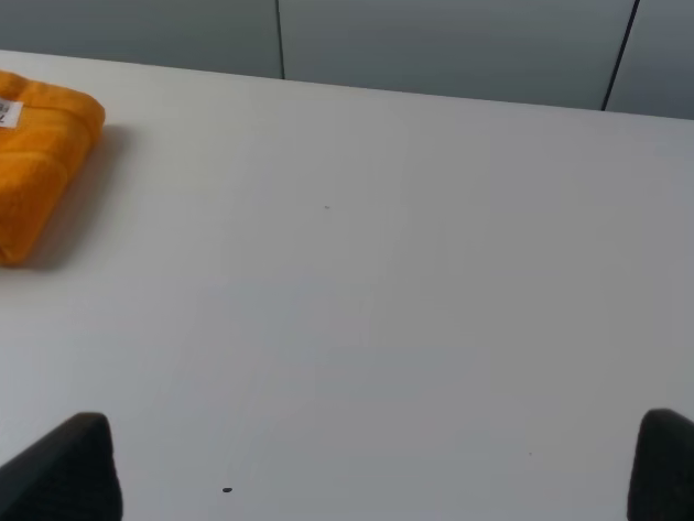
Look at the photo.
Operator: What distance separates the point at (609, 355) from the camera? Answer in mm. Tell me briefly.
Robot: Looks like 470 millimeters.
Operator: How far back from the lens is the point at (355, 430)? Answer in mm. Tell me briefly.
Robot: Estimated at 427 millimeters.
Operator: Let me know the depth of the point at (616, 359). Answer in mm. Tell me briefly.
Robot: Somewhere near 468 millimeters.
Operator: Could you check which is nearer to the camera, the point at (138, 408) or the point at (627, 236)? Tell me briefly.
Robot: Pretty sure it's the point at (138, 408).
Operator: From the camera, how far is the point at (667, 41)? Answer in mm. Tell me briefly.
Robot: Around 711 millimeters.
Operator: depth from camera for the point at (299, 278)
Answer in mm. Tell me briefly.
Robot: About 509 millimeters.
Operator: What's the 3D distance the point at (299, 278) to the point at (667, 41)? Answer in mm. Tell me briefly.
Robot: About 489 millimeters, straight-line.
